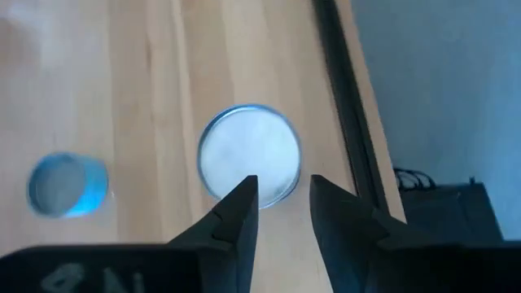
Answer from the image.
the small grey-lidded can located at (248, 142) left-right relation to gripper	Left
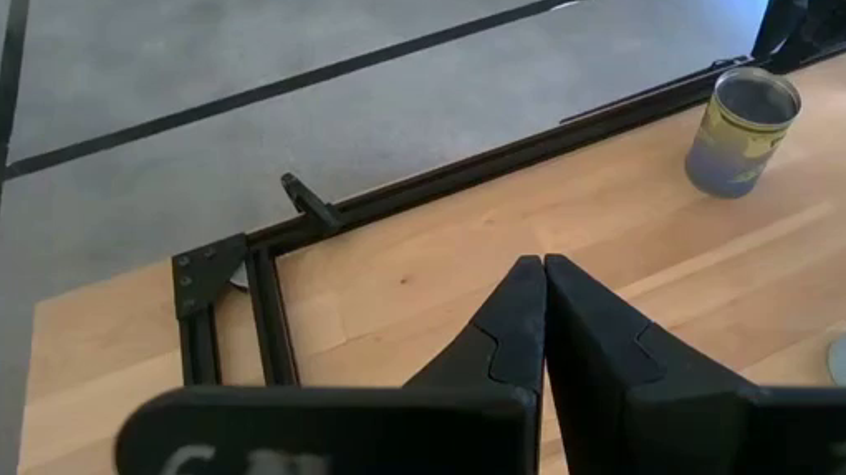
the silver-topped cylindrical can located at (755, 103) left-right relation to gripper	Right
